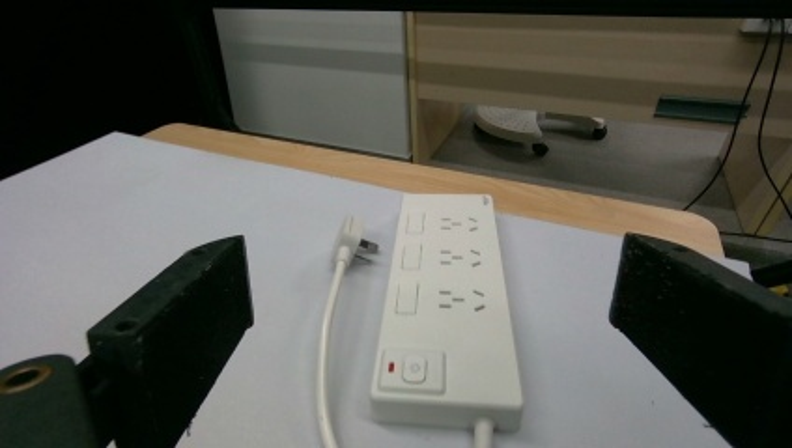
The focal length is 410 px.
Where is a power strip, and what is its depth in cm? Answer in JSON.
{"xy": [447, 372], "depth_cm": 23.6}
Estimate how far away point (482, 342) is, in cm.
25.2
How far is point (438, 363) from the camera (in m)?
0.240
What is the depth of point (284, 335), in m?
0.295
